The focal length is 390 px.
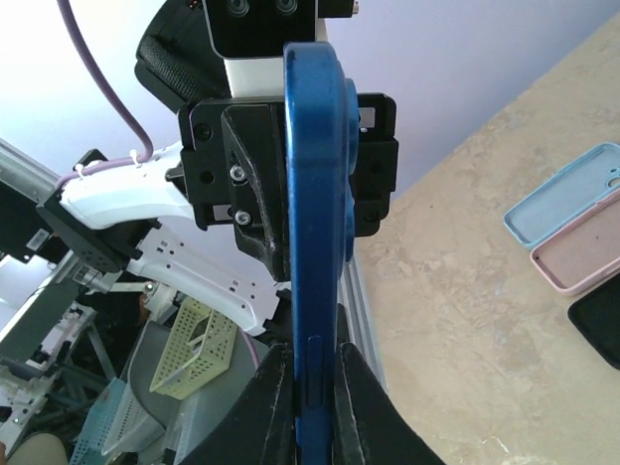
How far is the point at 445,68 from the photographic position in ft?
2.221

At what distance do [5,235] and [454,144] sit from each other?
937 mm

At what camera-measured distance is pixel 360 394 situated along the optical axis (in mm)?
66

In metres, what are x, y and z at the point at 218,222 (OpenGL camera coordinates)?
(-0.047, 0.005, -0.201)

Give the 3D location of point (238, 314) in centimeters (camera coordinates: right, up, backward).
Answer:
(-9.4, -10.8, -51.6)

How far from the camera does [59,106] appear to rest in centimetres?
69.9

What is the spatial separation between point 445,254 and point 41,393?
334.5 centimetres

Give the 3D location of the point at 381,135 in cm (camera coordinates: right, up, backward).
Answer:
(3.4, 4.7, -18.8)

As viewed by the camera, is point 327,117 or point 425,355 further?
point 425,355

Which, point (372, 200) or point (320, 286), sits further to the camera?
point (372, 200)

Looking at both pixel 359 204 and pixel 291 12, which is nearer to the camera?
pixel 291 12

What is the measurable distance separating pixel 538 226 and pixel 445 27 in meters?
0.381

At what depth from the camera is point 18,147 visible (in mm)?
744

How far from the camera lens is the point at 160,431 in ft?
3.548

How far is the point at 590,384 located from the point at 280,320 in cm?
34.6

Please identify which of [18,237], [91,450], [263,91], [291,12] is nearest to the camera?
[291,12]

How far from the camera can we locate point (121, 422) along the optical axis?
118.4 centimetres

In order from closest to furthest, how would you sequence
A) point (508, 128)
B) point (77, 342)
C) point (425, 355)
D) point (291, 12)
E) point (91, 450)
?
point (291, 12) → point (425, 355) → point (508, 128) → point (91, 450) → point (77, 342)

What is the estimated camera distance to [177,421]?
0.900 m

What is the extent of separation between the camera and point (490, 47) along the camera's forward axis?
0.659 m

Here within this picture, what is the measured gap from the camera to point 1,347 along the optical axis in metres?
0.811

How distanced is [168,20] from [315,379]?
22.0cm

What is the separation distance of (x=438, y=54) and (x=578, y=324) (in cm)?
49.8
